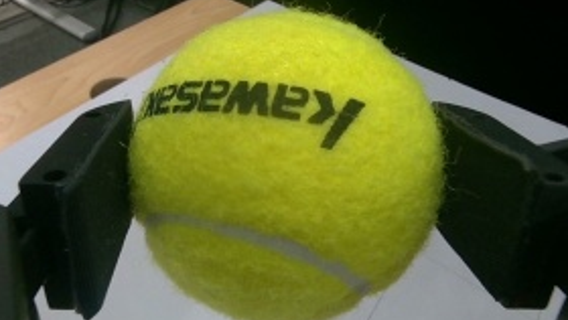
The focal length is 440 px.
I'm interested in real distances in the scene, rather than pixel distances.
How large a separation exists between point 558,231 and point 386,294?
236 millimetres

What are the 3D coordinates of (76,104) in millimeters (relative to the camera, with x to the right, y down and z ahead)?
(-206, -55, 422)

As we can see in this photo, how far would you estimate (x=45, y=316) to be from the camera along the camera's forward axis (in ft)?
0.816

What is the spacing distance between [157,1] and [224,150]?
1.883 metres

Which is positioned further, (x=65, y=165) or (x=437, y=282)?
(x=437, y=282)

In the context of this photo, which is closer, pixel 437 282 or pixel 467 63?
pixel 437 282

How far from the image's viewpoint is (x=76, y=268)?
7.5 centimetres

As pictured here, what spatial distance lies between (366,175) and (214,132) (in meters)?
0.028

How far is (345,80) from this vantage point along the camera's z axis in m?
0.083

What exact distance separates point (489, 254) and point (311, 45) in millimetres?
54

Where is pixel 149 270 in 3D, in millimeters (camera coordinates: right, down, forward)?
(-89, 73, 283)

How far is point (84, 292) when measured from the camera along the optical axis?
0.255 ft

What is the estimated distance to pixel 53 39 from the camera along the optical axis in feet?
5.392

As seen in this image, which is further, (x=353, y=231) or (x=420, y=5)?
(x=420, y=5)

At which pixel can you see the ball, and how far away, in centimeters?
[282, 165], 7.8 centimeters

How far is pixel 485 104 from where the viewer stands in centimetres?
48.5

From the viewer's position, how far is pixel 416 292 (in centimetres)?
30.6

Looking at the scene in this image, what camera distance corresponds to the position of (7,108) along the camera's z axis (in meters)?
0.402
